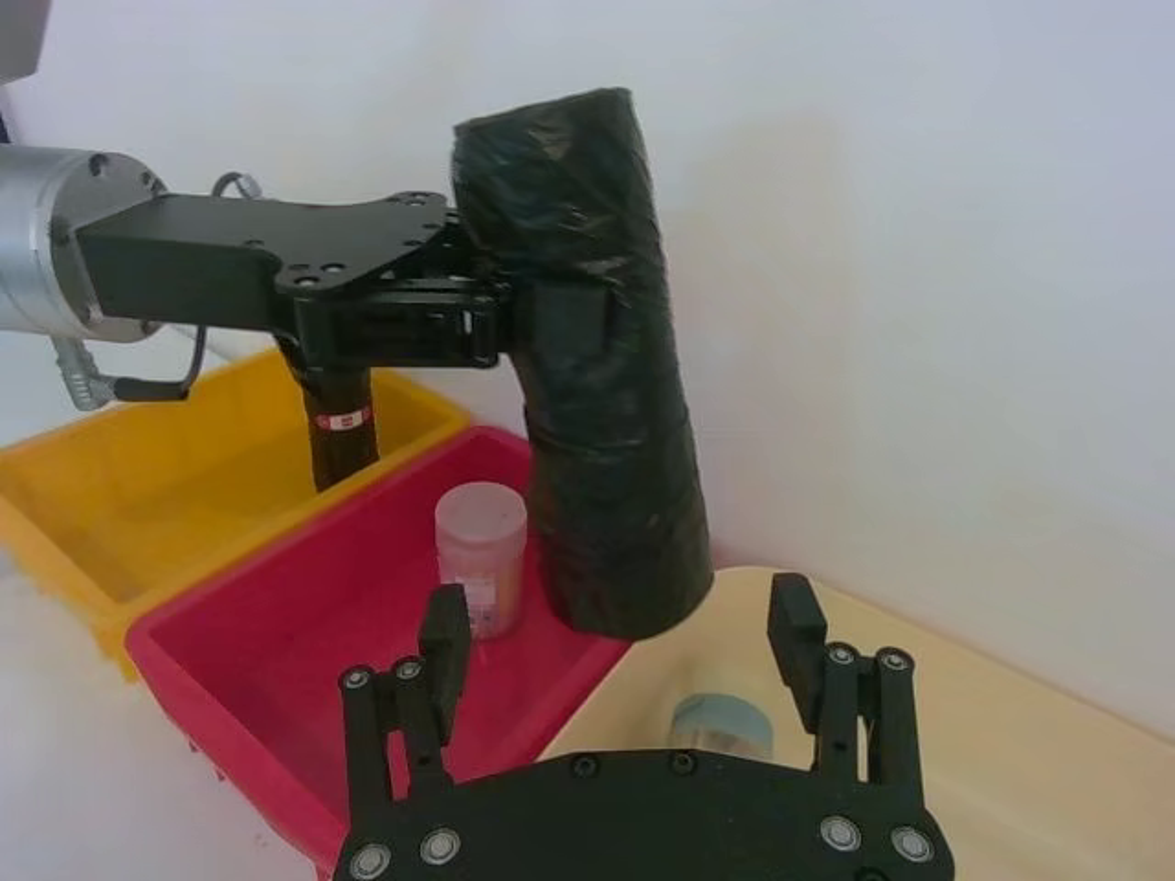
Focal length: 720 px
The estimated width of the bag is 4.2cm.
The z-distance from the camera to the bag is 19.2cm.
